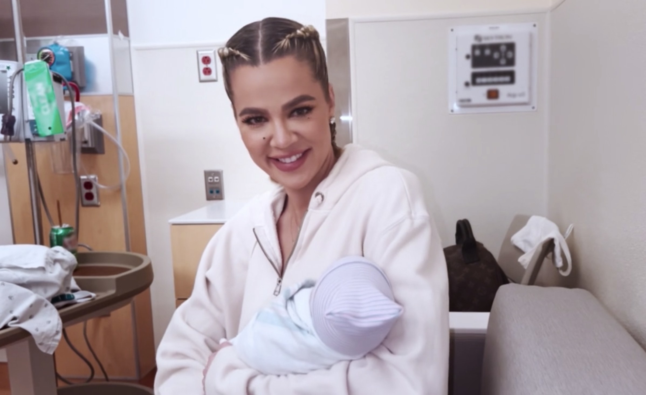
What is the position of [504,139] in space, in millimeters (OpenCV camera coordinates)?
(626, -199, 1834)

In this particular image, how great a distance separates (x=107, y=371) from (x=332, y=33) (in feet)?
6.21

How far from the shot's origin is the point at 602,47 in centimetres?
121

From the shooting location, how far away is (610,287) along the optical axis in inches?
46.1

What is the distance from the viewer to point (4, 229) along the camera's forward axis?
2.58 metres

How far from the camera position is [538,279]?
1.61 m

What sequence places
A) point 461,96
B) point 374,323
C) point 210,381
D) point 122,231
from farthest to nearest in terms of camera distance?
1. point 122,231
2. point 461,96
3. point 210,381
4. point 374,323

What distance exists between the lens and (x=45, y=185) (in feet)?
8.14

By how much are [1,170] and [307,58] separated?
220 cm

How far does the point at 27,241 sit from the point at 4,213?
177mm

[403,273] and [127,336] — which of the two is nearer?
[403,273]

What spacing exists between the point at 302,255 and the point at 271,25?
0.41 metres

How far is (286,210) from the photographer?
1108 mm

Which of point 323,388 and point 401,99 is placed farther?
point 401,99

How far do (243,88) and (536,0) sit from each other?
127 centimetres

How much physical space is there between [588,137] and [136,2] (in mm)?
2029

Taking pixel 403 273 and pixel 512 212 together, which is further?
pixel 512 212

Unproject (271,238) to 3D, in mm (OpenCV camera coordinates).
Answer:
(-98, 78, 1018)

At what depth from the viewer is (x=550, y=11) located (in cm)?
174

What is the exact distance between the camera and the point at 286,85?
92 centimetres

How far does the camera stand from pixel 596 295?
127 centimetres

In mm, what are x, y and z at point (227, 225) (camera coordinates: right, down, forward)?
(-200, 60, 1114)

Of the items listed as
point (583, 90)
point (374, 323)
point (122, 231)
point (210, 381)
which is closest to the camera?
point (374, 323)
